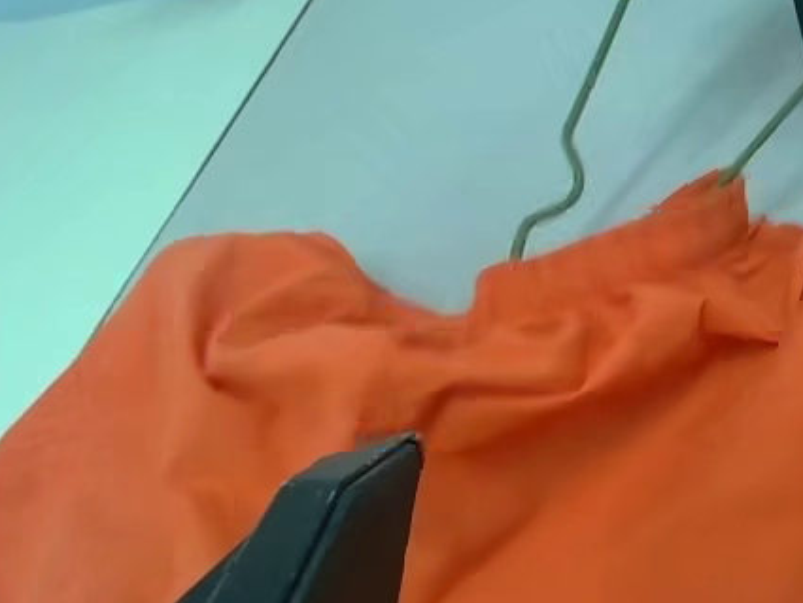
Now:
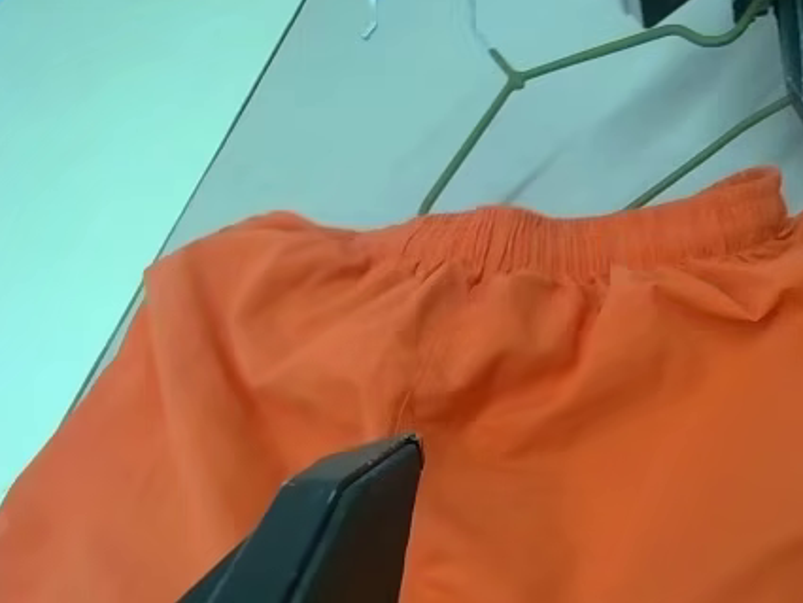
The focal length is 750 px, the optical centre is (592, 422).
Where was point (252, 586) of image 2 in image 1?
on the gripper
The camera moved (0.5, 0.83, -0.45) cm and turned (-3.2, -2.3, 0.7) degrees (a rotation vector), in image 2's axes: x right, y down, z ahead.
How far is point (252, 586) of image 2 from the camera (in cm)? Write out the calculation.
Match in image 1: it moves with the camera, so can't triangulate
Estimated depth ≈ 6.6 cm
